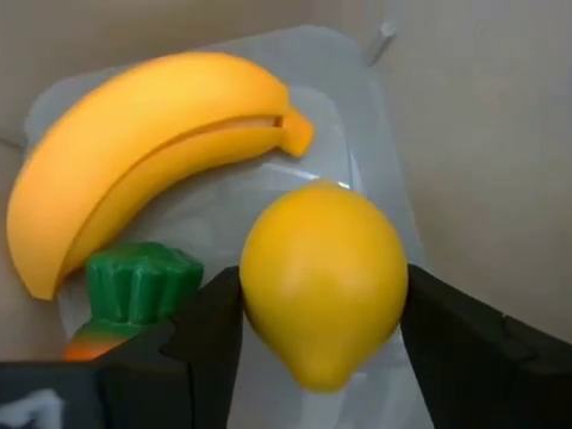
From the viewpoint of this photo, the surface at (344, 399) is 130 millimetres away.
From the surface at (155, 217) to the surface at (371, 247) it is 77 millimetres.
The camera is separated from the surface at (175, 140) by 102 millimetres.
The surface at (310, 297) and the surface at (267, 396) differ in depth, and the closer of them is the surface at (310, 297).
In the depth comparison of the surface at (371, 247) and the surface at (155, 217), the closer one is the surface at (371, 247).
